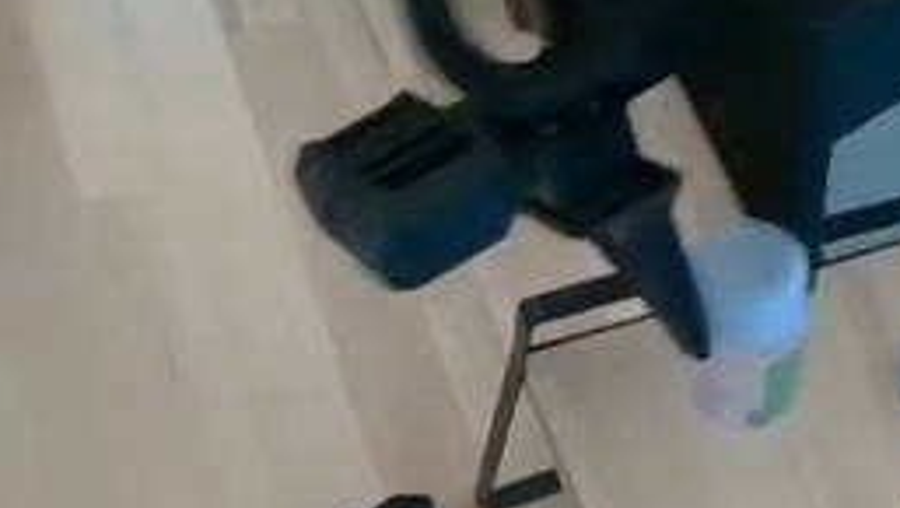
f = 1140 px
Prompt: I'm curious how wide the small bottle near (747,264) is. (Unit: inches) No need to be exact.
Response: 1 in

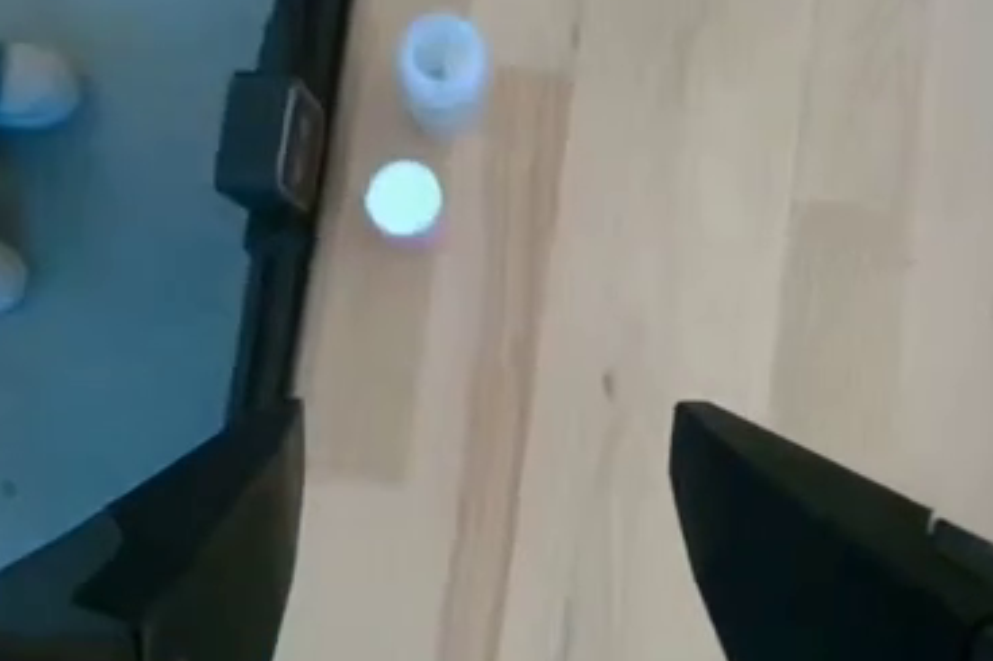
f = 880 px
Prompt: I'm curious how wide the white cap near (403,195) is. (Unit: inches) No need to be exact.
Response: 1 in

